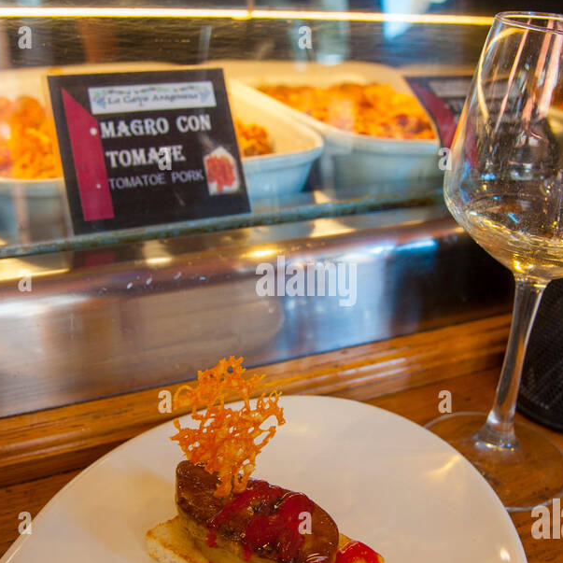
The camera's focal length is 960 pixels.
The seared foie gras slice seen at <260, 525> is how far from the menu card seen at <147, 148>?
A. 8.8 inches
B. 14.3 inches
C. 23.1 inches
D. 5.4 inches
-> A
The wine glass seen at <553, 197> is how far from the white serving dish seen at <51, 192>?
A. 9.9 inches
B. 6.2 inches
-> A
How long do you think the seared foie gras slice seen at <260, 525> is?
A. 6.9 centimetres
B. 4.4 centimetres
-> A
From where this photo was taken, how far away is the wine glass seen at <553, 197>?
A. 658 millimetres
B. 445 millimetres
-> B
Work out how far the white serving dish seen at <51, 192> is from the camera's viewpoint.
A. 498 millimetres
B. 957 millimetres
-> A
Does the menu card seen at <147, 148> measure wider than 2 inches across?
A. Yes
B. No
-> A
